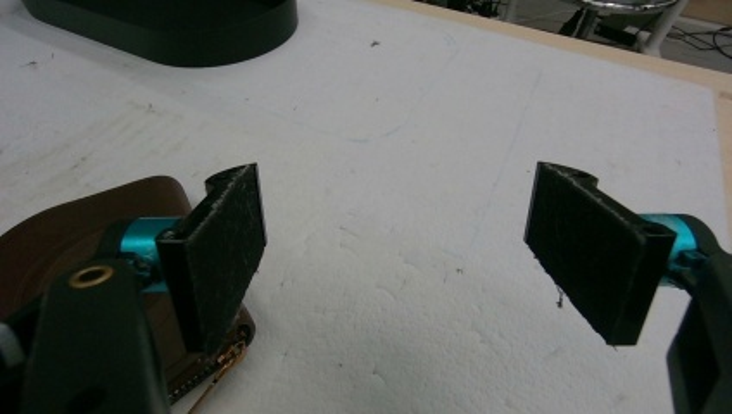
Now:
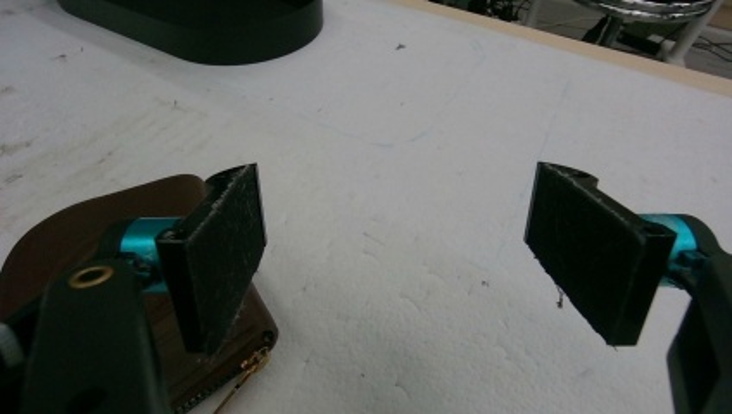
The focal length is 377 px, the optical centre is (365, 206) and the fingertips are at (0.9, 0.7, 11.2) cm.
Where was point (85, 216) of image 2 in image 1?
[58, 220]
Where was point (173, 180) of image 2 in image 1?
[148, 181]
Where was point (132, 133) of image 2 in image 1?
[106, 138]
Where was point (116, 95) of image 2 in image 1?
[89, 101]
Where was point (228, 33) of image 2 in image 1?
[202, 35]
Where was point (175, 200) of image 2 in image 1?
[151, 202]
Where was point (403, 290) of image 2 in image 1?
[379, 281]
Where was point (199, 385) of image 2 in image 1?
[176, 381]
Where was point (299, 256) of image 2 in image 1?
[276, 252]
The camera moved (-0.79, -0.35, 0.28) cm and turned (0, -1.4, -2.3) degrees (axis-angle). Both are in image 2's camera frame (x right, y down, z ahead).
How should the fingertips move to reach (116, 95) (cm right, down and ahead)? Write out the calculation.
Same point in image 1: (89, 101)
Lens distortion: small
Corrected for the turn = (89, 101) rotated by (0, 1.4, 2.3) degrees = (107, 92)
Disparity in x = 107 - 116 = -9 px, too small to triangulate
Depth ~ 27.3 cm
Right of the camera ~ -18.2 cm
Down from the camera ~ -8.1 cm
Offset = (right, down, depth) - fingertips = (-18.2, -8.1, 27.3) - (0.9, 0.7, 11.2) = (-19.1, -8.8, 16.1) cm
Is that point where the fingertips would close? no
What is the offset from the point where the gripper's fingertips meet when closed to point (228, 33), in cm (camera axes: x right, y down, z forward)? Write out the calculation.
Same point in image 1: (202, 35)
Lens distortion: small
Corrected for the turn = (202, 35) rotated by (0, 1.4, 2.3) degrees = (220, 31)
Disparity in x = 220 - 228 = -8 px, too small to triangulate
Depth ~ 28.4 cm
Right of the camera ~ -10.4 cm
Down from the camera ~ -13.2 cm
Offset = (right, down, depth) - fingertips = (-10.4, -13.2, 28.4) - (0.9, 0.7, 11.2) = (-11.3, -13.9, 17.2) cm
Is that point where the fingertips would close? no
